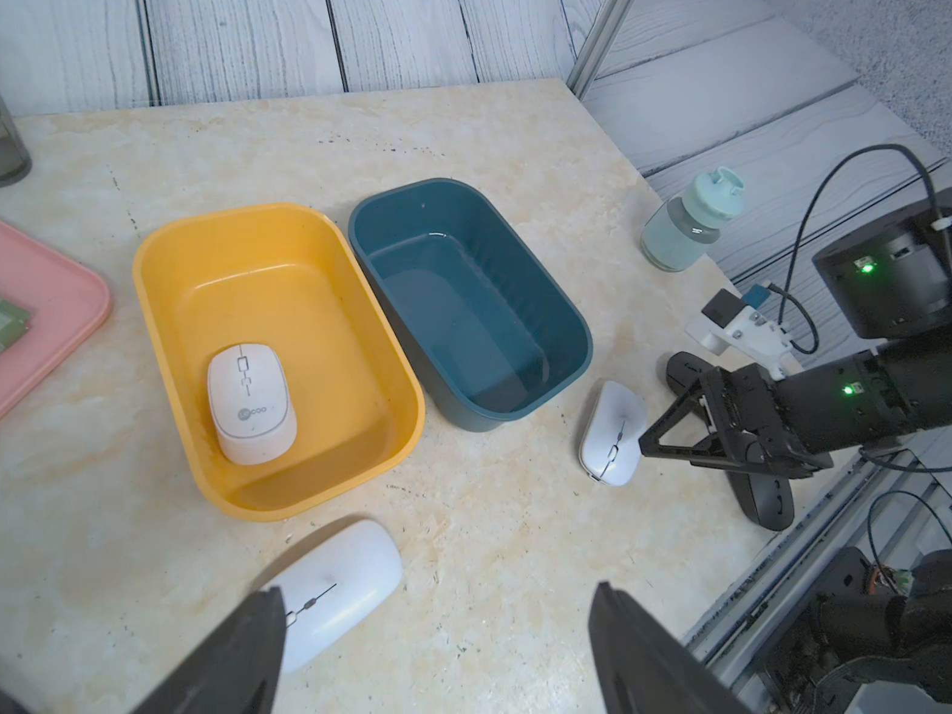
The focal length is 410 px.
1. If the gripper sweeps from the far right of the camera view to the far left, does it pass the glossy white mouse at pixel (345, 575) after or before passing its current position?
after
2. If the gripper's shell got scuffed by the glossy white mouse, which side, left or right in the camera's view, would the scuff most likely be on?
left
